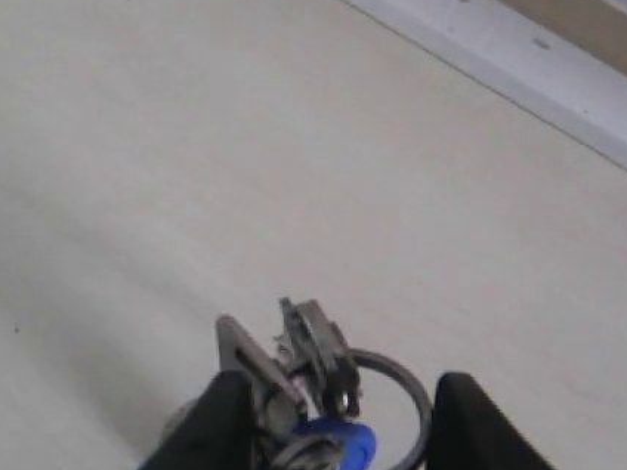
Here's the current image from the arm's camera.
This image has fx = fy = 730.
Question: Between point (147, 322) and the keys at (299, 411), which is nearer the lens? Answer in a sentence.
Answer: Between the keys at (299, 411) and point (147, 322), the one that comes first in depth is the keys at (299, 411).

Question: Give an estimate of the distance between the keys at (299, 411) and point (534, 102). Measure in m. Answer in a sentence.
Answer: The estimated distance from point (534, 102) to the keys at (299, 411) is 0.156 m.

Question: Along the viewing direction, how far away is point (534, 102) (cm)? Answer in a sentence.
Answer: From the viewpoint of this photo, point (534, 102) is 22.4 cm away.

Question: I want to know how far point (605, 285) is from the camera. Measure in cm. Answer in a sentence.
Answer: Point (605, 285) has a depth from the camera of 21.1 cm.

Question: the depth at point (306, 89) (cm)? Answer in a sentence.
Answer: Relative to the camera, point (306, 89) sits at a depth of 22.2 cm.

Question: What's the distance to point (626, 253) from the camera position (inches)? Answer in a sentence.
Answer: The distance between the lens and point (626, 253) is 8.5 in.

